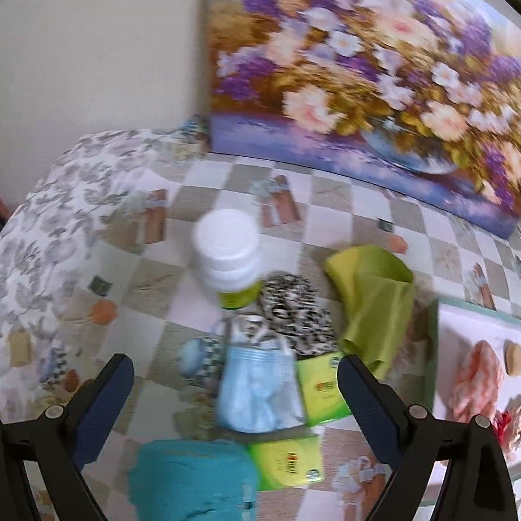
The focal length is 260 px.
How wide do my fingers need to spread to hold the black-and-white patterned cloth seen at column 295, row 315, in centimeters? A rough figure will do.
The black-and-white patterned cloth seen at column 295, row 315 has a width of 5 cm.

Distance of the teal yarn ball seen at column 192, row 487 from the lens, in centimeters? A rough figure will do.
The teal yarn ball seen at column 192, row 487 lies at roughly 13 cm from the camera.

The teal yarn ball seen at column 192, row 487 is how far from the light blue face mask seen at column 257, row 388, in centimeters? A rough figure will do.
The distance from the light blue face mask seen at column 257, row 388 to the teal yarn ball seen at column 192, row 487 is 11 cm.

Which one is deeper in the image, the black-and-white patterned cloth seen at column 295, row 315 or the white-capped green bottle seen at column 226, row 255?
For the white-capped green bottle seen at column 226, row 255 versus the black-and-white patterned cloth seen at column 295, row 315, the deeper object is the black-and-white patterned cloth.

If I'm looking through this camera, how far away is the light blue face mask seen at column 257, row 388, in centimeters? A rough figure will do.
The light blue face mask seen at column 257, row 388 sits 22 cm from the camera.

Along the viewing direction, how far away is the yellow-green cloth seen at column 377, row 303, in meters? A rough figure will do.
From the viewpoint of this photo, the yellow-green cloth seen at column 377, row 303 is 0.22 m away.

